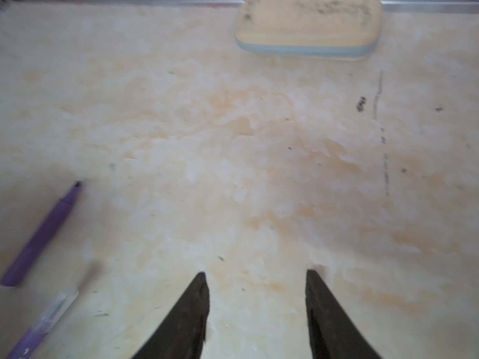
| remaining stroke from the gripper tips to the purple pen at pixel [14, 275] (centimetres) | 9.1 |
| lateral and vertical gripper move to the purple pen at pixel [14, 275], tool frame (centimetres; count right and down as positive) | -26.2, 11.3 |
